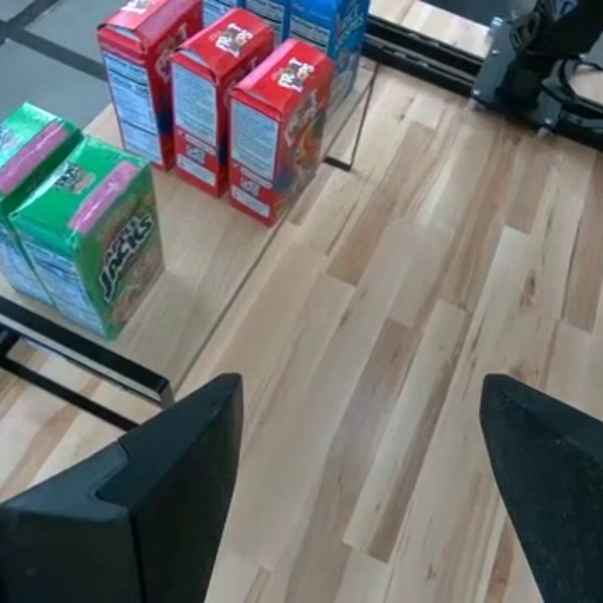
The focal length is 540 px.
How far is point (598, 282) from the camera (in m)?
0.66
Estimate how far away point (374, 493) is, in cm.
50.1
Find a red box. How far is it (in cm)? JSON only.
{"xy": [280, 94], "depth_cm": 35.1}
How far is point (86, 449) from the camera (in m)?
0.49
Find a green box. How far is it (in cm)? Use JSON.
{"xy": [87, 225], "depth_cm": 29.0}
